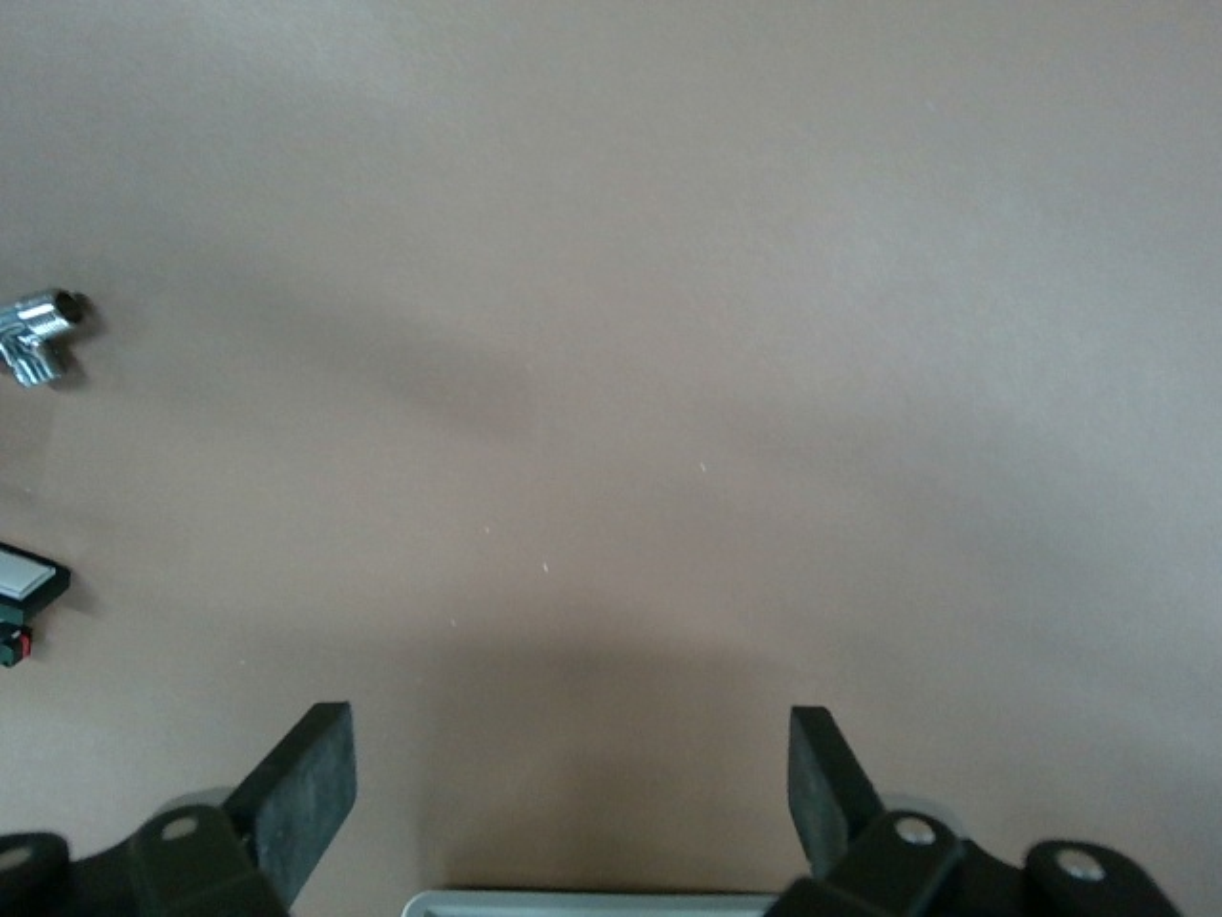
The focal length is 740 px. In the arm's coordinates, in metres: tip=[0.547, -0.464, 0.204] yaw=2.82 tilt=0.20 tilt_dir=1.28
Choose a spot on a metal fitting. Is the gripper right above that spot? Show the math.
Metal fitting: at (44, 316)
Spot straight below the gripper: (592, 469)
Error right in the picture ≈ -0.240 m
Error up in the picture ≈ 0.082 m
Picture right, in the arm's axes = (cos(yaw), sin(yaw)) = (cos(2.82), sin(2.82)) = (-0.949, 0.316)
Picture up, in the arm's axes = (-sin(yaw), cos(yaw)) = (-0.316, -0.949)
Move = error right * picture right + error up * picture up = -0.240 * (-0.949, 0.316) + 0.082 * (-0.316, -0.949) = (0.202, -0.154) m
Target = tip + move = (0.547, -0.464) + (0.202, -0.154) = (0.749, -0.618) m
Length of the move = sqrt(0.202^2 + (-0.154)^2) = 0.254 m
Lined up (within 0.02 m)? 0.254 >= 0.02, so no
